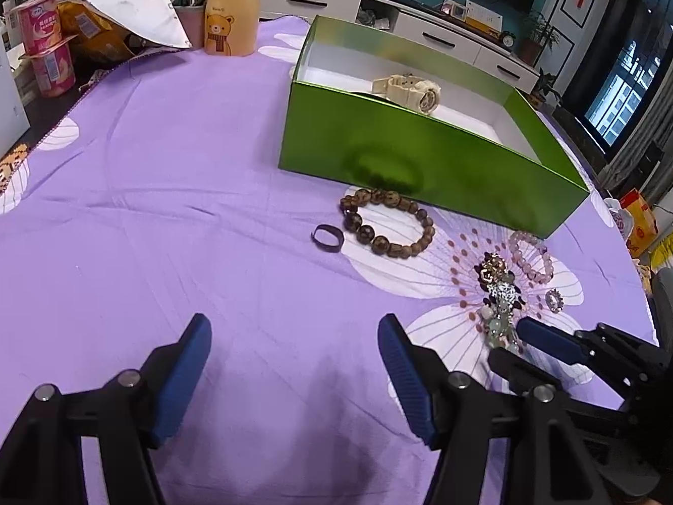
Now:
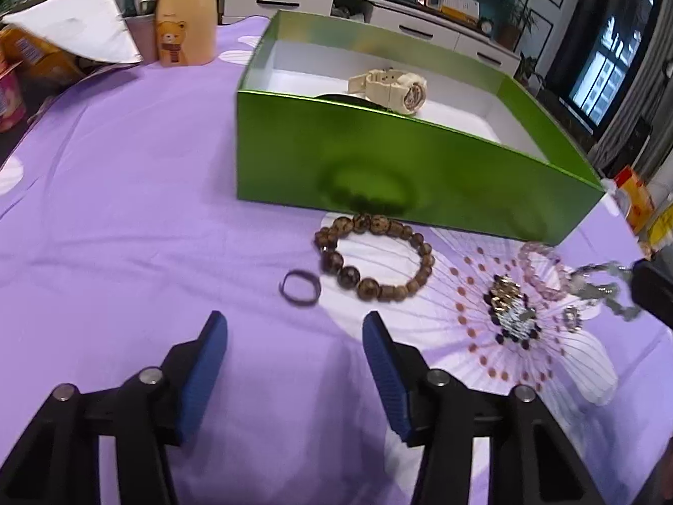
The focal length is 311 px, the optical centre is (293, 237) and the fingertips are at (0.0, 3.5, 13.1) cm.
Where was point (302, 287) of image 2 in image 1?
[329, 237]
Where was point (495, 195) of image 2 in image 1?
[491, 188]
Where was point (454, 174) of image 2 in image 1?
[455, 163]
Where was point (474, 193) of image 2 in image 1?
[473, 184]
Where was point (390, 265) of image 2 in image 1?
[399, 231]
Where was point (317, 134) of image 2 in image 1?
[348, 123]
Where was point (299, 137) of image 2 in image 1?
[333, 123]
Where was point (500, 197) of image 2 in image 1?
[496, 190]
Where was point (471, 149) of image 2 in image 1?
[473, 146]
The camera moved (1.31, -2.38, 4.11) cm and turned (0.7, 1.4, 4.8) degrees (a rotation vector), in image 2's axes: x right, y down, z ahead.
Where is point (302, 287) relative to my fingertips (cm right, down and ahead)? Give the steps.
Same point in image 1: (329, 237)
Lens distortion: small
Corrected for the turn = (329, 237) rotated by (-0.7, -1.4, -4.8) degrees = (321, 238)
Disparity in y = 238 - 287 = -49 px
Pixels from centre = 238 - 237 = 1 px
Depth = (focal length × move down - pixels from centre × move ahead) / disparity = (311 × (-2.38) - 1 × 4.11) / (-49) = (-740.18 - 4.11) / (-49) = -744.29 / (-49) = 15.2 cm
Right of the camera = (x - centre x) × depth / focal length = (302 - 293) × 15.2 / 311 = 0.4 cm
Down from the camera = (y - centre y) × depth / focal length = (287 - 237) × 15.2 / 311 = 2.4 cm
Offset = (right, down, depth) - fingertips = (0.4, 2.4, 15.2) - (0.0, 3.5, 13.1) = (0.4, -1.1, 2.1) cm
Would the fingertips close on that exact spot? no
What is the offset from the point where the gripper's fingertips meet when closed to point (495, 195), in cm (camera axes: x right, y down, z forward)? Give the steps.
Same point in image 1: (491, 188)
Lens distortion: too large to triangulate
Depth ≈ 16.5 cm
Right of the camera ≈ 12.8 cm
Down from the camera ≈ -2.6 cm
Offset = (right, down, depth) - fingertips = (12.8, -2.6, 16.5) - (0.0, 3.5, 13.1) = (12.8, -6.1, 3.4) cm
Would the fingertips close on that exact spot? no
